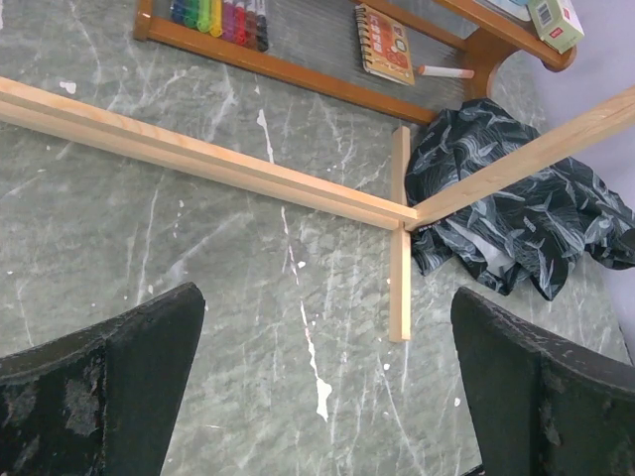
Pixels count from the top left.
**What's the left-right separation from the fingertips to the wooden post at column 400, row 242 (mm)?**
right by 70

**How far forward must the end effector still travel before its fingertips come level with the wooden post at column 400, row 242 (mm)? Digits only.**
229

